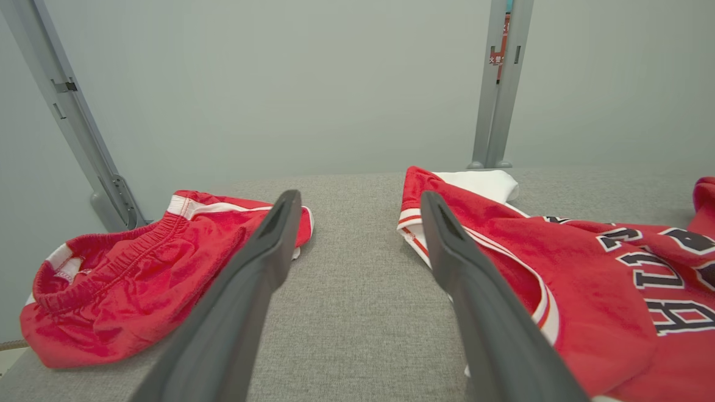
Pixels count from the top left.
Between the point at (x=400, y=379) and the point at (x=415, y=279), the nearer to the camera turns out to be the point at (x=400, y=379).
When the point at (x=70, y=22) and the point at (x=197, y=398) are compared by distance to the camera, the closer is the point at (x=197, y=398).
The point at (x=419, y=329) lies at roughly 21.6 centimetres from the camera.
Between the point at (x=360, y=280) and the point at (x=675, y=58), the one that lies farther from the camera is the point at (x=675, y=58).
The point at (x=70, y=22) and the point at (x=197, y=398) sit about 92.3 centimetres from each other.
